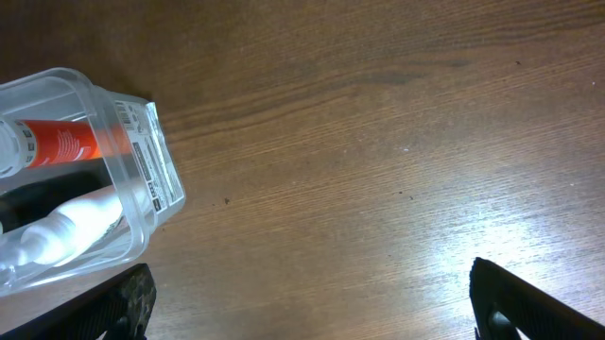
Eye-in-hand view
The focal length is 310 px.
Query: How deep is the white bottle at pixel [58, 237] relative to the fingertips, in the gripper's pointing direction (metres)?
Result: 0.083
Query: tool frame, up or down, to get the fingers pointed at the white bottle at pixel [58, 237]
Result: down
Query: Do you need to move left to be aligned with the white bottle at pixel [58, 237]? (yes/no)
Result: Yes.
